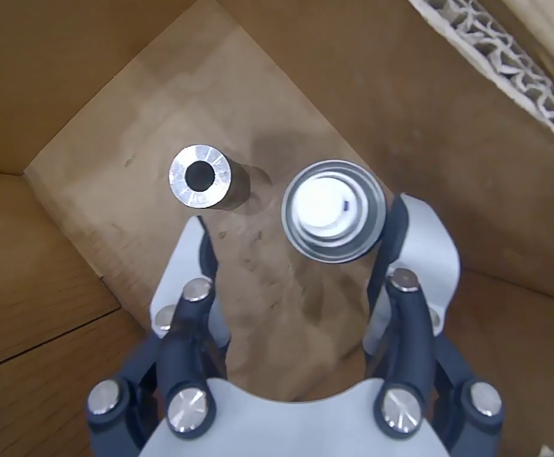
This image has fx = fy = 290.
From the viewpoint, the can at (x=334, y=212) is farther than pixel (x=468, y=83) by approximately 34 mm.
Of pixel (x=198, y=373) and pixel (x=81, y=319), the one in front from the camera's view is pixel (x=198, y=373).
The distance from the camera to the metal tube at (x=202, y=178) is 183 mm.
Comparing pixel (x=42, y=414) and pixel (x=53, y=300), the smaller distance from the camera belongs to pixel (x=42, y=414).
